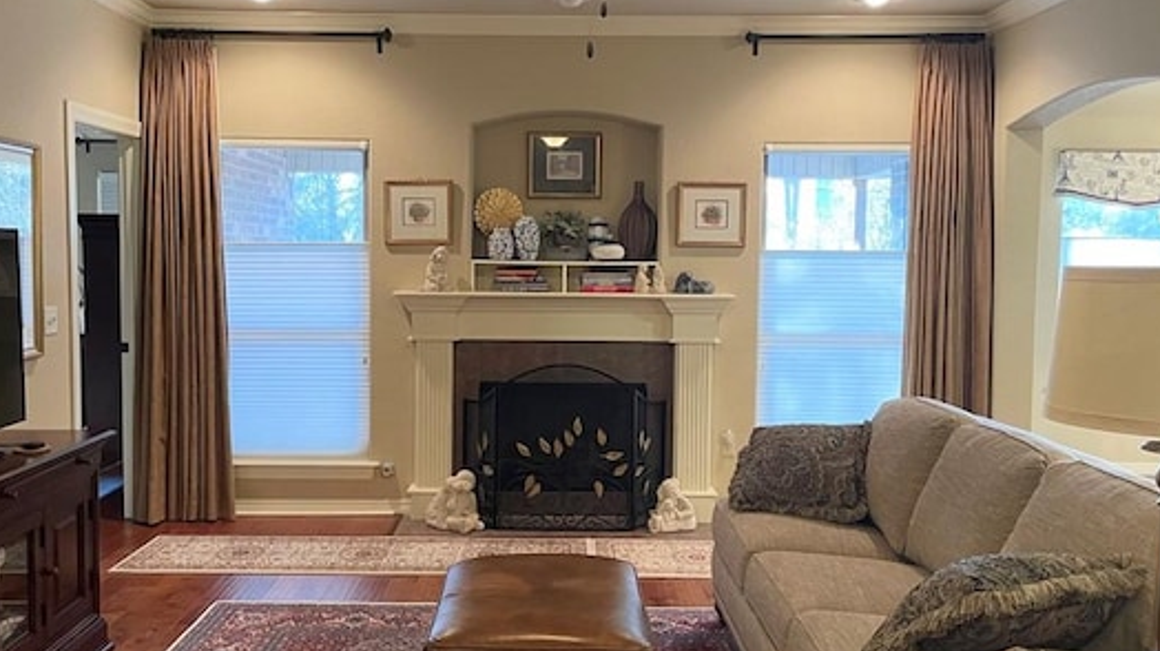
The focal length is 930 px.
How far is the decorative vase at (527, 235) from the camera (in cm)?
516.8
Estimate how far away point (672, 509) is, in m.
5.031
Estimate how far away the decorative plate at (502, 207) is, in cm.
517.6
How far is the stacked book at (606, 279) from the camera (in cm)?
523.4
